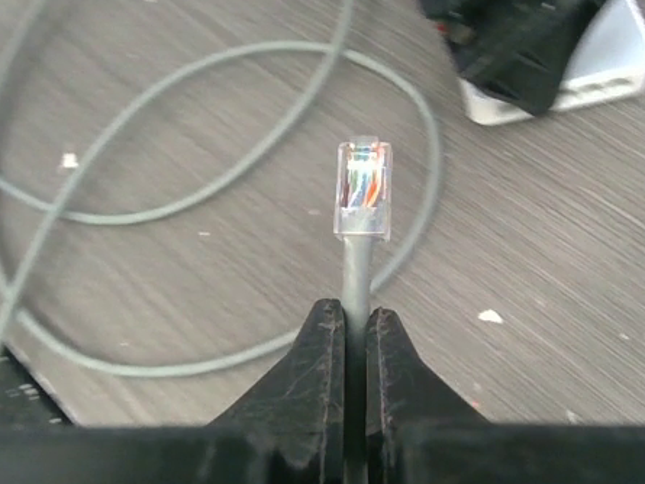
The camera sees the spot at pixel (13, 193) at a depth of 41 cm.
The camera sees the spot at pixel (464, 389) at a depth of 32 cm.
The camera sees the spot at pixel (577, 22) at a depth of 28 cm.
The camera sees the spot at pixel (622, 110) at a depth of 35 cm.
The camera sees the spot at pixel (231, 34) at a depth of 42 cm.
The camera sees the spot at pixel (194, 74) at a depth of 41 cm.
